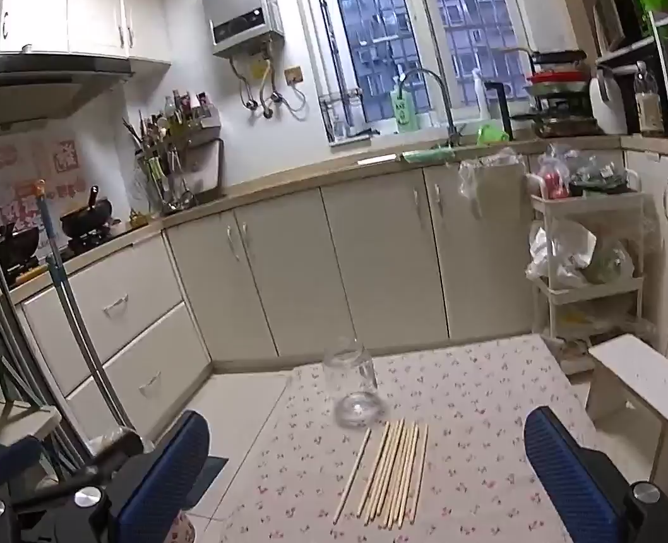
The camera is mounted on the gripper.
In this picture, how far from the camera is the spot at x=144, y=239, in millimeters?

Approx. 1522 mm

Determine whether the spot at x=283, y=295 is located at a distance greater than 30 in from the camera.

Yes

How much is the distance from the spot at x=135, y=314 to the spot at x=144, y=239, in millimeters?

Approx. 326 mm

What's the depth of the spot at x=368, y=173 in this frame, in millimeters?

Approx. 1350 mm

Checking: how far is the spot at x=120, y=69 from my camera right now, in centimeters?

Approx. 152.4 cm

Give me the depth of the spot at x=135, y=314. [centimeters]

Approx. 140.6 cm

